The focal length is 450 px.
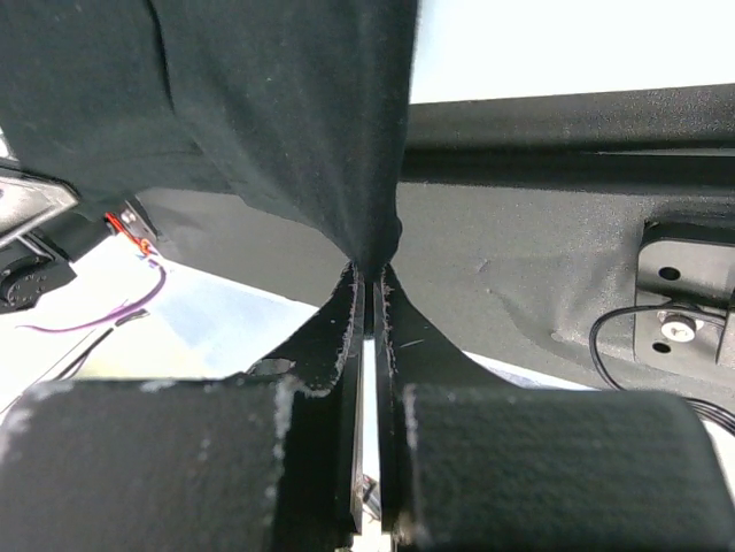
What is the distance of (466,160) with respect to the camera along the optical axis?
6.93 inches

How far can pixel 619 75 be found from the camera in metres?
0.13

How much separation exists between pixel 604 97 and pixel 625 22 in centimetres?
2.1

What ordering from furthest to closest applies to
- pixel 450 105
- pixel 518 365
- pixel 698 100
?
pixel 518 365 > pixel 450 105 > pixel 698 100

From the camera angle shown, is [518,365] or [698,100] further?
[518,365]

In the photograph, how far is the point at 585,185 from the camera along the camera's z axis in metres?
0.15

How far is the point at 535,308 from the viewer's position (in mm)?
199

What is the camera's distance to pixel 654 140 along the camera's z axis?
13.7cm

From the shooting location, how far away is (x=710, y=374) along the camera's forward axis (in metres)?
0.15

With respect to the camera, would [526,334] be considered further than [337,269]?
No

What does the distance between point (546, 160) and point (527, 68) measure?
3.3cm

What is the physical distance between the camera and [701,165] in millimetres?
132

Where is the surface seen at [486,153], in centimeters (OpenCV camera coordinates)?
(4.9, -5.0, 17.0)

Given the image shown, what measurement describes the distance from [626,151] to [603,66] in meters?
0.03

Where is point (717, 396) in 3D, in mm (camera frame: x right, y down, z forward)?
(147, 46, 176)

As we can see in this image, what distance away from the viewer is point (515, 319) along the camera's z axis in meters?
0.21

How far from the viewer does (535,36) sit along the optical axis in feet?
0.44

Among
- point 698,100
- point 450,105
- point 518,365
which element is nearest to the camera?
point 698,100

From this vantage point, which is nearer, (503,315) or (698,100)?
(698,100)

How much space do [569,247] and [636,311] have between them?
33 millimetres

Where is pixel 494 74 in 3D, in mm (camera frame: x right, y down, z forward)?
(47, -71, 149)

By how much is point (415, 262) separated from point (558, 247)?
7.2cm

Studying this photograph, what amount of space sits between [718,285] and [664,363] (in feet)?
0.12
